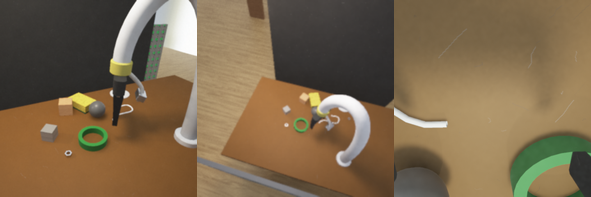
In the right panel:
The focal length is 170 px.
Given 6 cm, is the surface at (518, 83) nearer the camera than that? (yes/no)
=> no
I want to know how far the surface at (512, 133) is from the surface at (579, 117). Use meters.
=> 0.064 m
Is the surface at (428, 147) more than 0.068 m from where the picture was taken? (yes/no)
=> yes
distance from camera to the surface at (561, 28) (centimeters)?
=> 13.1 cm
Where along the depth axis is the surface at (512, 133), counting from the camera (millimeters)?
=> 165 mm
